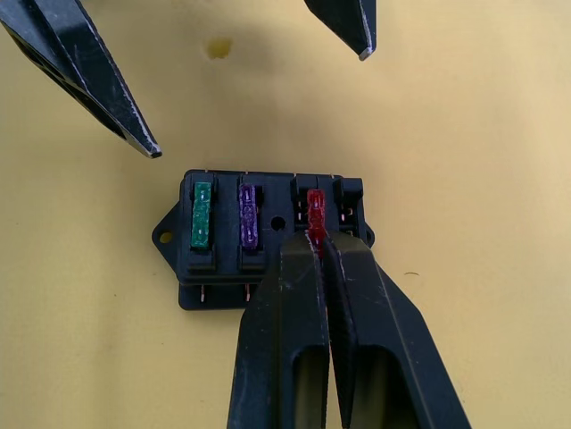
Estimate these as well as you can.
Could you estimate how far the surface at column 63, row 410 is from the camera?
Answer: ~4.2 inches
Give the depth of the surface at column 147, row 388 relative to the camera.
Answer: ~4.4 inches
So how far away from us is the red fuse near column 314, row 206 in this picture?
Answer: ~4.3 inches
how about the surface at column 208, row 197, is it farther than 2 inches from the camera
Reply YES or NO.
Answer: YES
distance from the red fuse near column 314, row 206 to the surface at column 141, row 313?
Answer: ~2.7 inches
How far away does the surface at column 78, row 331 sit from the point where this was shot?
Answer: ~4.4 inches
